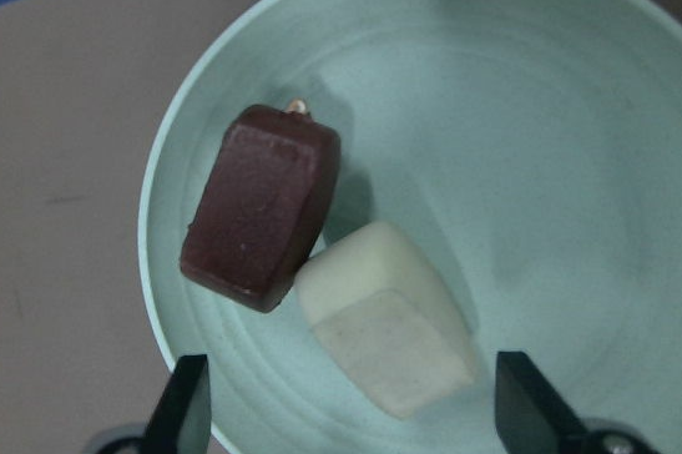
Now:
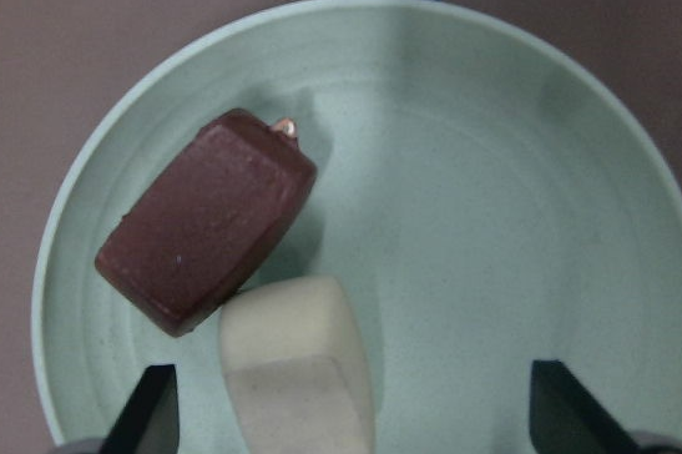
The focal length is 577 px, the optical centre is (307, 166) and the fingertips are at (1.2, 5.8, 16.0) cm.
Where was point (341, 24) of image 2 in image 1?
out of view
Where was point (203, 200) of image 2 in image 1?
[246, 192]
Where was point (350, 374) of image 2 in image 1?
[418, 299]
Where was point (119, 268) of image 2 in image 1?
[199, 270]
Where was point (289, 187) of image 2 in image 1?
[314, 157]
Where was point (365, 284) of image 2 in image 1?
[425, 219]
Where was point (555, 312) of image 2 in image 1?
[615, 187]
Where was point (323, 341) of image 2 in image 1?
[381, 277]
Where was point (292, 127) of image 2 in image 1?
[302, 105]
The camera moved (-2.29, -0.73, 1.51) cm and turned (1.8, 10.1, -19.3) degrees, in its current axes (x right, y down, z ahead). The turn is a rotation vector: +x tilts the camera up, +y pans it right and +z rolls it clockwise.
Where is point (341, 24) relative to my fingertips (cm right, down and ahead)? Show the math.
Match in image 1: out of view, so can't triangulate
Depth ≈ 16.9 cm
Right of the camera = (x - centre x) * depth / focal length = (341 - 307) * 16.9 / 577 = 1.0 cm
Down from the camera = (y - centre y) * depth / focal length = (24 - 166) * 16.9 / 577 = -4.2 cm
From the fingertips = (right, down, depth) - fingertips = (1.0, -4.2, 16.9) - (1.2, 5.8, 16.0) = (-0.2, -10.0, 0.9) cm
Is that point where the fingertips would close? no
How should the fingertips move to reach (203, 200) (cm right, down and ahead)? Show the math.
Match in image 1: (246, 192)
Lens distortion: small
Corrected for the turn = (246, 192) rotated by (-1.8, -10.1, 19.3) degrees = (133, 171)
Shift in x = 133 - 203 = -70 px
Pixels from centre = 133 - 307 = -174 px
Depth = (focal length * move right - pixels from centre * move ahead) / shift = (577 * (-2.29) - (-174) * 1.51) / (-70) = (-1321.33 - (-262.74)) / (-70) = -1058.59 / (-70) = 15.1 cm
Right of the camera = (x - centre x) * depth / focal length = (203 - 307) * 15.1 / 577 = -2.7 cm
Down from the camera = (y - centre y) * depth / focal length = (200 - 166) * 15.1 / 577 = 0.9 cm
From the fingertips = (right, down, depth) - fingertips = (-2.7, 0.9, 15.1) - (1.2, 5.8, 16.0) = (-3.9, -4.9, -0.9) cm
Is that point where the fingertips would close? no
